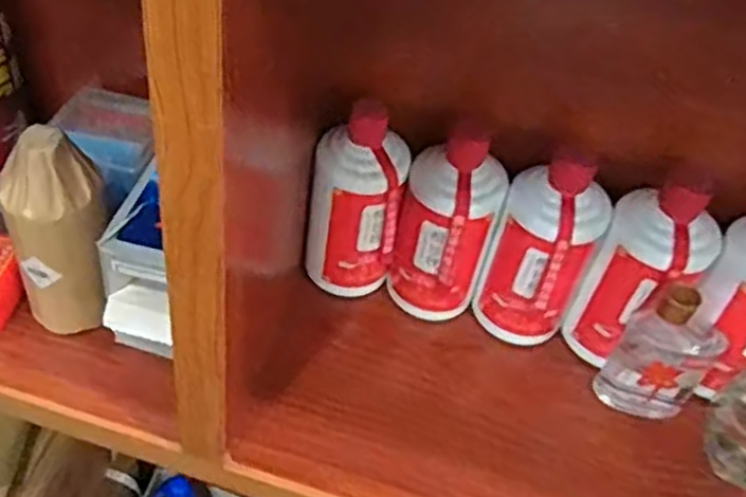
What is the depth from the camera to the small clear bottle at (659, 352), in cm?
58.1
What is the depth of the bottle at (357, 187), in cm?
64.9
